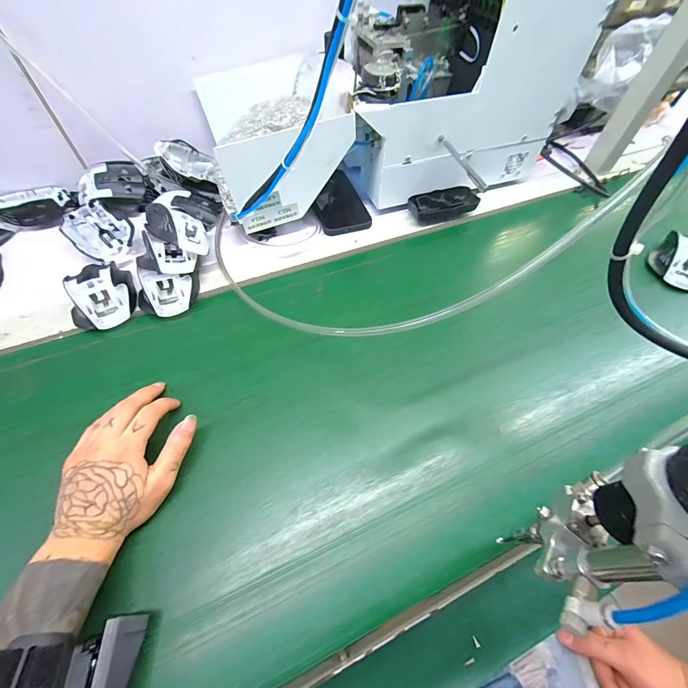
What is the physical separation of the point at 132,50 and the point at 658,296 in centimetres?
83.4

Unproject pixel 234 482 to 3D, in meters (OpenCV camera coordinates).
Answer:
(-0.109, 0.139, 0.333)

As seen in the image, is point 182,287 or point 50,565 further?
point 182,287

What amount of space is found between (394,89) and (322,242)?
20.5cm

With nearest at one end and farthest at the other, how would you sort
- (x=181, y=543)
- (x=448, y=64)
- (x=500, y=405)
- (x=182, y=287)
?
(x=181, y=543), (x=500, y=405), (x=182, y=287), (x=448, y=64)

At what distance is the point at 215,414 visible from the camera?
370 mm

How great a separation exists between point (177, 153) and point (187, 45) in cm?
14.6

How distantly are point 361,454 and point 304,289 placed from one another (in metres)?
0.234

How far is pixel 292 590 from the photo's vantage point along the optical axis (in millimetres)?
278

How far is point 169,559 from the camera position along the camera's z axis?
0.943 feet

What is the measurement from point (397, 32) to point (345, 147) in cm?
16.5

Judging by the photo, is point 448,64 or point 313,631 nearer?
point 313,631

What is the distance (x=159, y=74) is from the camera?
0.492 metres

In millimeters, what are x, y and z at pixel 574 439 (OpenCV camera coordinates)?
(254, 105, 365)

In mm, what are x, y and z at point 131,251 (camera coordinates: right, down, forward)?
(-309, -134, 481)

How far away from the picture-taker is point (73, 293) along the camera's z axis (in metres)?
0.398

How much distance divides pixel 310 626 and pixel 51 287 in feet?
1.713

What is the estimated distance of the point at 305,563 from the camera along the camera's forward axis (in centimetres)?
29.0

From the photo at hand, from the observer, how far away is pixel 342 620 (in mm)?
273

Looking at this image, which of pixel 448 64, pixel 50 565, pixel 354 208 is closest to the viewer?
pixel 50 565

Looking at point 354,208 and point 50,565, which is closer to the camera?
point 50,565

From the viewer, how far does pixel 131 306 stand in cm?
42.2

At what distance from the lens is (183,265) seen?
0.423 metres
